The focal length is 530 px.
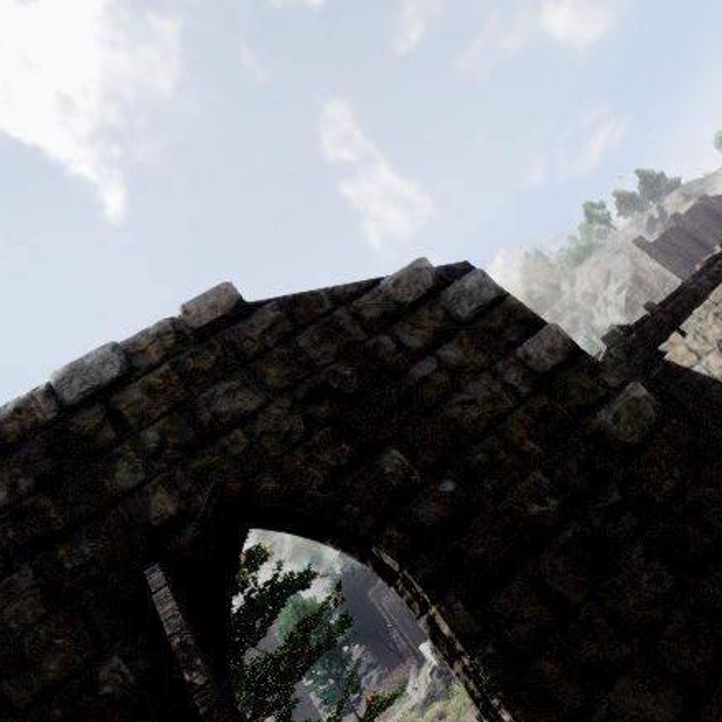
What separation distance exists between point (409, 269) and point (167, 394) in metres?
2.67

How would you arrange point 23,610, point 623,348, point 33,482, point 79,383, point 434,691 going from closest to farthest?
point 23,610, point 33,482, point 79,383, point 623,348, point 434,691

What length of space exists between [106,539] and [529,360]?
155 inches

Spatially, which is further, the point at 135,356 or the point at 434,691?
the point at 434,691

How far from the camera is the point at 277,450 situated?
4.80 m

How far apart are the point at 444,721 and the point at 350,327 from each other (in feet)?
72.5

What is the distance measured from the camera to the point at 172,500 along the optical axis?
465cm

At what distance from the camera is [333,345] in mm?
5236

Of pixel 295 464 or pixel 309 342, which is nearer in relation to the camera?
pixel 295 464

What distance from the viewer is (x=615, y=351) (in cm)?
1207

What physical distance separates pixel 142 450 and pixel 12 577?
1218mm

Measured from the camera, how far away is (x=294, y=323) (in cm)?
535

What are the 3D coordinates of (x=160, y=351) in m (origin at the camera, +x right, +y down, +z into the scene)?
(-1.92, -0.12, 5.25)

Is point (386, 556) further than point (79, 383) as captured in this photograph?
No

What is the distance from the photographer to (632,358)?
11984 mm

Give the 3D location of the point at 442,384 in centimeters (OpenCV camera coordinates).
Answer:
(78, 20, 503)

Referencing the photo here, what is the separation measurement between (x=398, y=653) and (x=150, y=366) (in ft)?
138

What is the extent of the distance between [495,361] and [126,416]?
344cm

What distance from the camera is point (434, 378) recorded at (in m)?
5.05

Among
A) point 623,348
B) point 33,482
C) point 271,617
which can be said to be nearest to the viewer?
point 33,482

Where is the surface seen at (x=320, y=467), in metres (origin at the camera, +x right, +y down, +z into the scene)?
(-0.34, 0.88, 4.73)

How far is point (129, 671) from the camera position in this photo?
4.15m

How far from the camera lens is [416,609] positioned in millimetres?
4476
